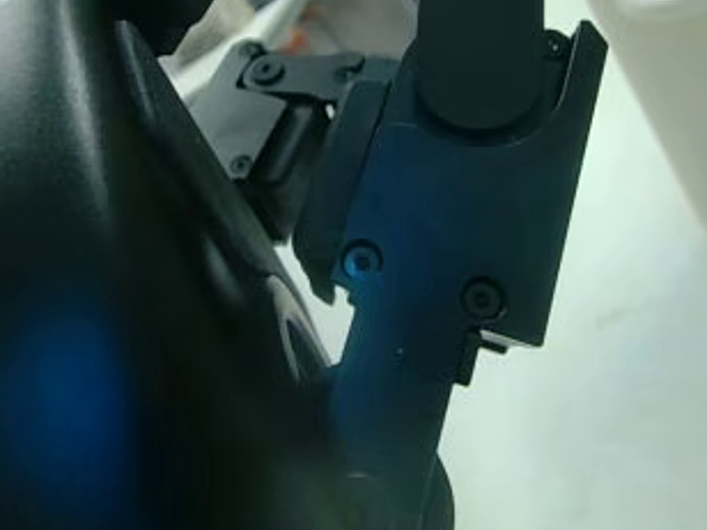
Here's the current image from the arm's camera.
Q: What's the distance between the spot at pixel 623,343 and the spot at pixel 595,388 in centimeters? A rough figure will do.
A: around 2 cm
Q: What's the distance between the spot at pixel 678,170 and the spot at pixel 632,207 in centimeters? A rough figure will do.
A: around 8 cm
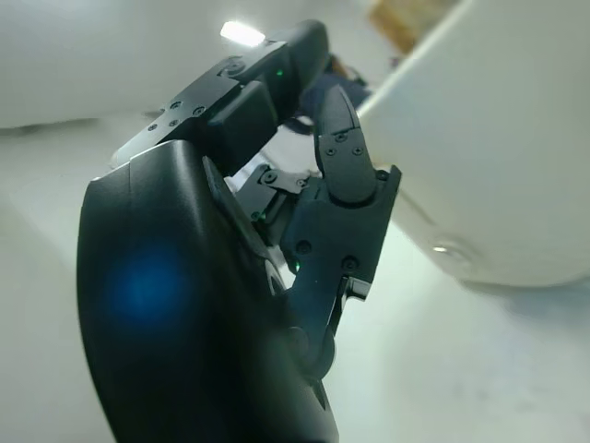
Q: What's the distance between the spot at pixel 571,290 and the spot at pixel 57,315 in centimeters? A rough figure will do.
A: around 188 cm
Q: What's the distance between the spot at pixel 55,209 and the spot at pixel 57,264 in centimeters? A rough figure will do.
A: around 48 cm
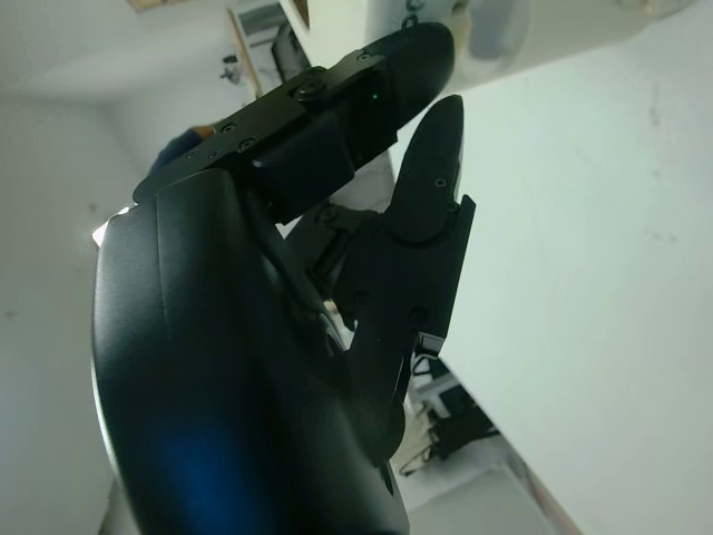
Q: What's the distance between the spot at pixel 705,109 and the spot at pixel 36,73 in centimeters? A rough figure will do.
A: around 399 cm
Q: What's the distance between the spot at pixel 74,186 and the spot at pixel 464,513 in centimeters? A rough figure will do.
A: around 357 cm
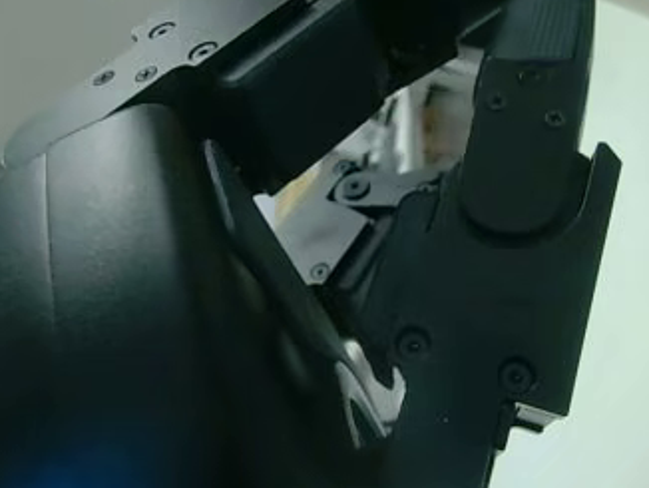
Q: What's the distance between the spot at pixel 602,479 and the spot at pixel 54,44 in centimeters? A rough figure will do.
A: around 344 cm
Q: What's the distance between the spot at pixel 626,485 and the spot at pixel 74,26 in centimeters? A rough figure will do.
A: around 349 cm
